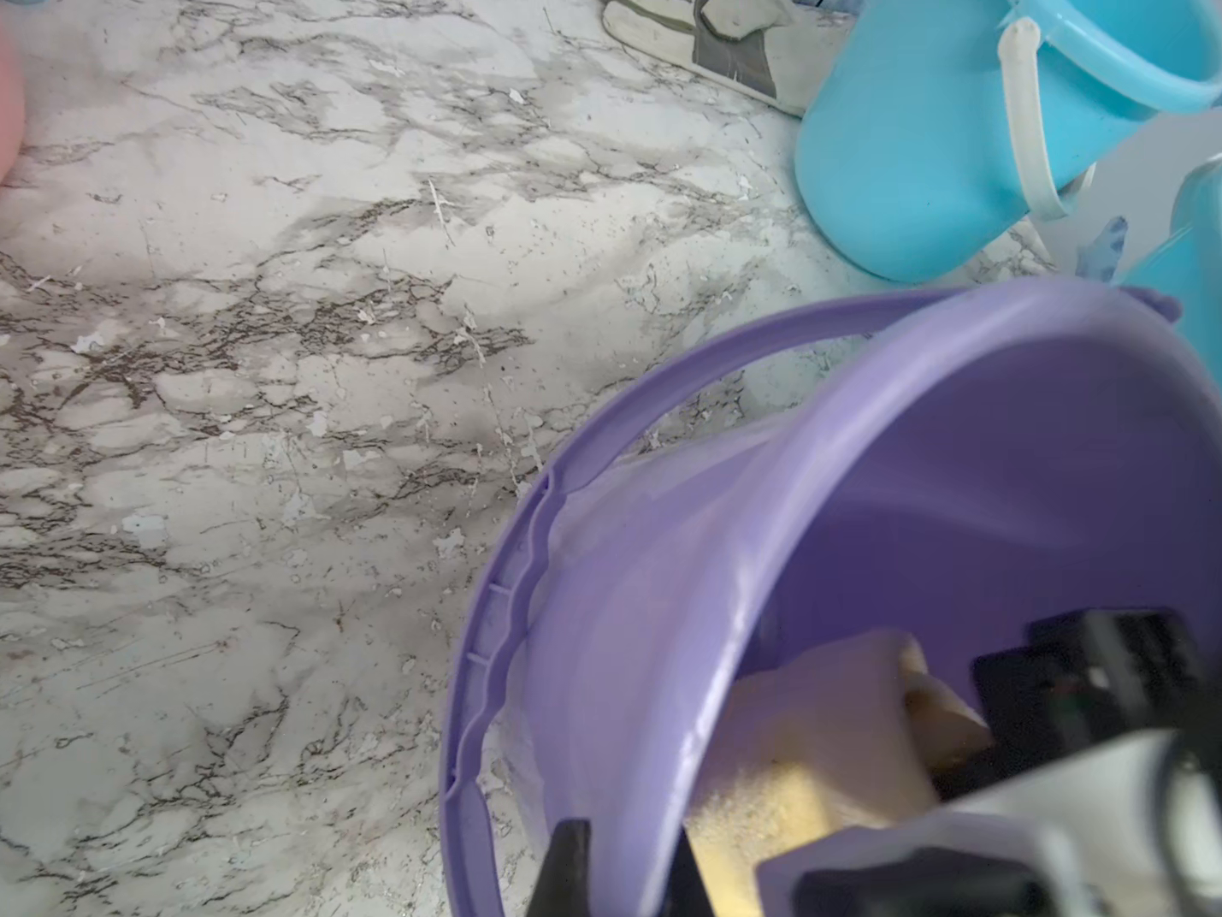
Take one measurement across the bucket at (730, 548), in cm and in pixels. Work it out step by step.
Physical size: about 20.2 cm
Edges: (440, 812), (1192, 355)
Apparent size = sqrt((1192 - 440)^2 + (812 - 355)^2) = 880 px
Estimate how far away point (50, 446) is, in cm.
24.0
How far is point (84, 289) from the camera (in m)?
0.264
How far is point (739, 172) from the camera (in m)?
0.446
